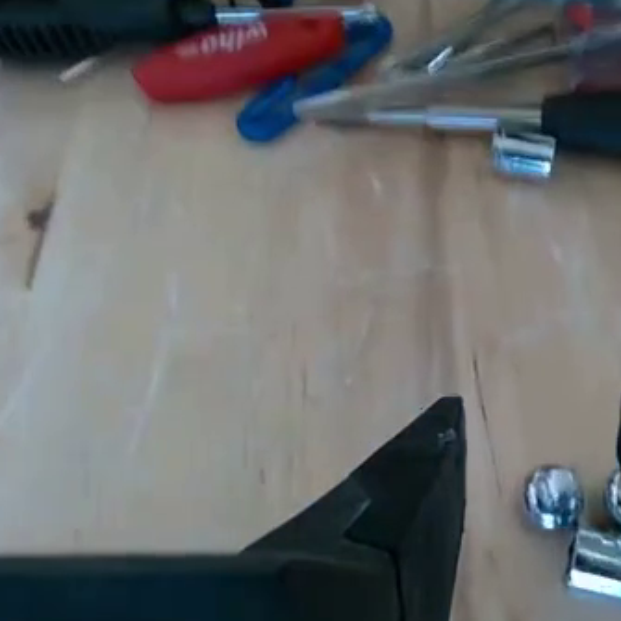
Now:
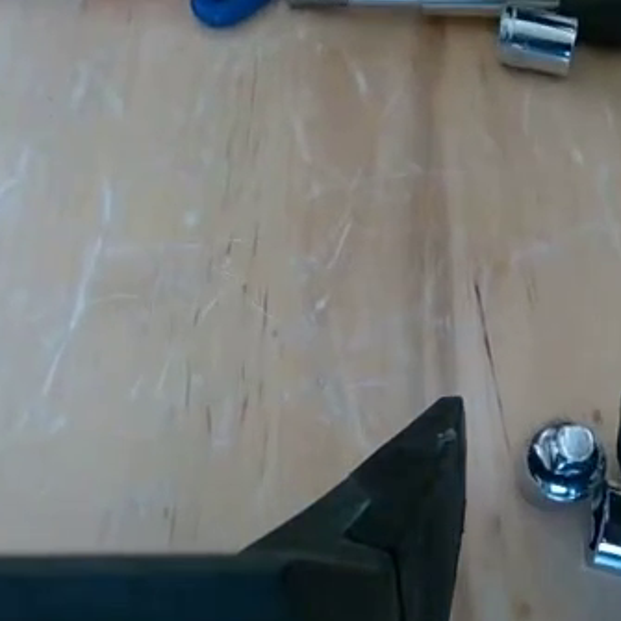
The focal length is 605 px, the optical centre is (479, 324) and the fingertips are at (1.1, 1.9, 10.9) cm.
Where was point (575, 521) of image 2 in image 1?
[560, 549]
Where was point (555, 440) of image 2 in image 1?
[545, 480]
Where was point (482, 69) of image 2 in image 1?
[478, 178]
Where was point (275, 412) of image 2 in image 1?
[315, 471]
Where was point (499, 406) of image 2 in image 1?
[493, 462]
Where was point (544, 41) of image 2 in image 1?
[527, 157]
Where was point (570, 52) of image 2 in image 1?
[549, 166]
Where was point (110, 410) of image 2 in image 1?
[183, 468]
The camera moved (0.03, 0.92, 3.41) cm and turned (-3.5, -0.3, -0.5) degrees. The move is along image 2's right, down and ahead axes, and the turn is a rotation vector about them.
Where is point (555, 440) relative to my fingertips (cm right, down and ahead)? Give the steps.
Match in image 1: (545, 480)
Lens distortion: small
Without the rotation = (545, 480) rotated by (3.5, 0.3, 0.5) degrees = (546, 442)
Disparity in x = 546 - 555 = -9 px, too small to triangulate
Estimated depth ≈ 11.6 cm
Right of the camera = (x - centre x) * depth / focal length = (555 - 479) * 11.6 / 605 = 1.5 cm
Down from the camera = (y - centre y) * depth / focal length = (440 - 324) * 11.6 / 605 = 2.2 cm
From the fingertips = (right, down, depth) - fingertips = (1.5, 2.2, 11.6) - (1.1, 1.9, 10.9) = (0.4, 0.3, 0.7) cm
Between the fingers? maybe
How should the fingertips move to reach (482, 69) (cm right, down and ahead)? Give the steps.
Match in image 1: (478, 178)
Lens distortion: small
Without the rotation = (478, 178) rotated by (3.5, 0.3, 0.5) degrees = (483, 138)
Disparity in y = 138 - 69 = 69 px
Pixels from centre = 138 - 324 = -186 px
Depth = (focal length * move down - pixels from centre * move ahead) / disparity = (605 * 0.92 - (-186) * 3.41) / 69 = (556.6 - (-634.26)) / 69 = 1190.86 / 69 = 17.3 cm
Right of the camera = (x - centre x) * depth / focal length = (482 - 479) * 17.3 / 605 = 0.1 cm
Down from the camera = (y - centre y) * depth / focal length = (69 - 324) * 17.3 / 605 = -7.3 cm
From the fingertips = (right, down, depth) - fingertips = (0.1, -7.3, 17.3) - (1.1, 1.9, 10.9) = (-1.0, -9.2, 6.4) cm
Between the fingers? no
